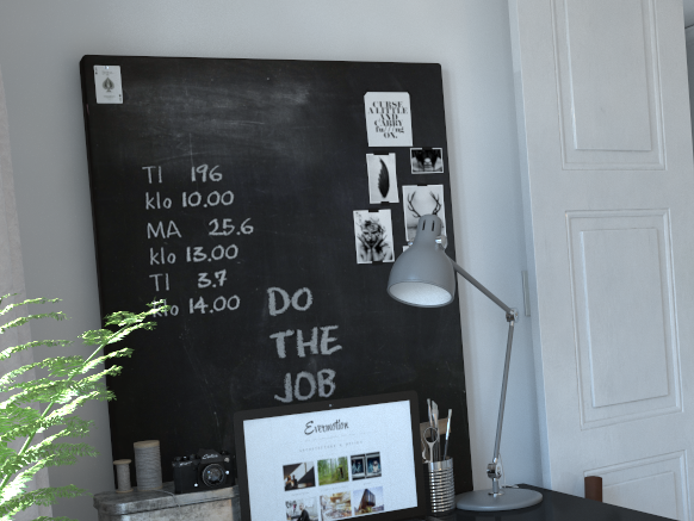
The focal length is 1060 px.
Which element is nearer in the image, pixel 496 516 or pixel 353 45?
pixel 496 516

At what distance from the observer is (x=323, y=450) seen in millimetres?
2335

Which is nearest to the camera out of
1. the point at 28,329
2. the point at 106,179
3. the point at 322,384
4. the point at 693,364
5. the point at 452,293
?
the point at 28,329

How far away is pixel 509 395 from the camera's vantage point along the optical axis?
2973 millimetres

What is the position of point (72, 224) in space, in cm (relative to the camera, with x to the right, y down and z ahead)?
(-65, -8, 253)

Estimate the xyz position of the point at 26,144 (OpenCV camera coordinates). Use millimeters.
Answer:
(-745, -268, 2505)

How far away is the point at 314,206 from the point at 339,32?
1.59ft

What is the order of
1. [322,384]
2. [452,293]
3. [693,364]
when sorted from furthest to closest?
[693,364]
[322,384]
[452,293]

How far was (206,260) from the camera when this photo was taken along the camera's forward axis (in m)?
2.59

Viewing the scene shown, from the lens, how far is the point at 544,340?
282 centimetres

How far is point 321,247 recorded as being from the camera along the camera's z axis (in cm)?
272

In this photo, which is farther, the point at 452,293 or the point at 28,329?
the point at 452,293

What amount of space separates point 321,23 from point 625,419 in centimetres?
138

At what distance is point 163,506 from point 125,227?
2.27 ft

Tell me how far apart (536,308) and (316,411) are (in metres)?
0.79

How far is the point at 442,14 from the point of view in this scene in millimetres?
2963

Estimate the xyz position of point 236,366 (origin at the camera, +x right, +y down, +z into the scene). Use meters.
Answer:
(-0.27, 0.26, 2.61)

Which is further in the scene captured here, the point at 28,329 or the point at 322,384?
the point at 322,384

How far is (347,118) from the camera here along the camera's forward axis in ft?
9.08

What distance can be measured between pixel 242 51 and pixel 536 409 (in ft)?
4.20

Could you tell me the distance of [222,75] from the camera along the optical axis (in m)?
2.64

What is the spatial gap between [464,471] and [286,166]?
947mm

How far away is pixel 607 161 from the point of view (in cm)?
300
